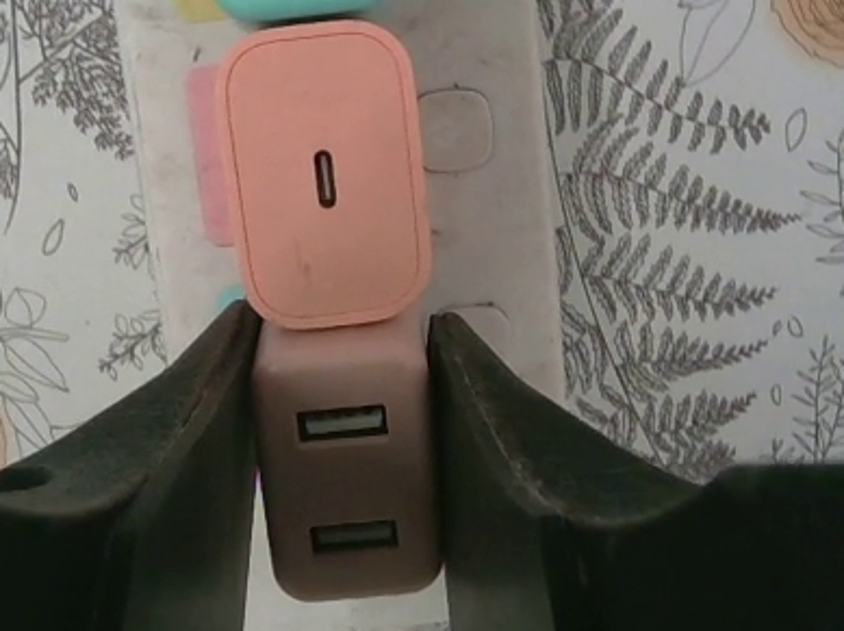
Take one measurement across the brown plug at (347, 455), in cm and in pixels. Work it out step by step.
Real size ≈ 3.9 cm
Endpoints: (336, 331), (360, 596)
Apparent size = √((360 - 336)² + (596 - 331)²) = 266 px
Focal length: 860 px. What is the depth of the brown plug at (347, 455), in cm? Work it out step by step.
Depth = focal length · real size / apparent size = 860 · 3.9 / 266 = 12.6 cm
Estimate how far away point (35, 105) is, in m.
0.187
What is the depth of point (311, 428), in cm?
11.9
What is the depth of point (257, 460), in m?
0.113
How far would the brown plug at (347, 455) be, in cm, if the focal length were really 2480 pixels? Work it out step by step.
Depth = focal length · real size / apparent size = 2480 · 3.9 / 266 = 36.4 cm
